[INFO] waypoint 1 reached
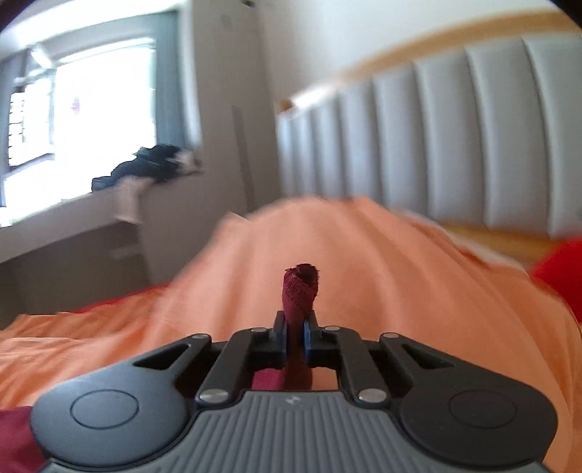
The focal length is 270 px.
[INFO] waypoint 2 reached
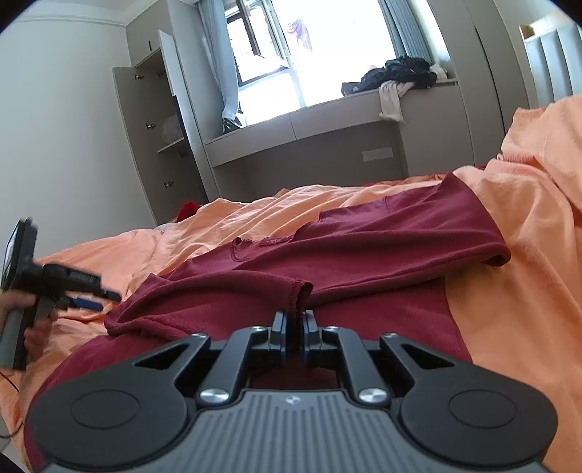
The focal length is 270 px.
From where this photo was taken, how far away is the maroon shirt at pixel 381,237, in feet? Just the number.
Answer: 0.7
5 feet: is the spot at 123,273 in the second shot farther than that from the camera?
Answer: no
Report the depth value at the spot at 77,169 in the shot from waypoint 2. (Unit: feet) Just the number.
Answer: 4.5
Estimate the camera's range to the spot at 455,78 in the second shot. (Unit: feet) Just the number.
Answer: 4.0
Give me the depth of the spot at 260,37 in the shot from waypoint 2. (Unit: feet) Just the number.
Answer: 5.4
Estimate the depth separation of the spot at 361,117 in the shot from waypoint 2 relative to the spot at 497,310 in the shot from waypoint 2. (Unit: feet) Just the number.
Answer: 4.5
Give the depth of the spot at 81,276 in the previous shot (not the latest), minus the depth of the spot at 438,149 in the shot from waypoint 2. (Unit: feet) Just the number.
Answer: 0.7
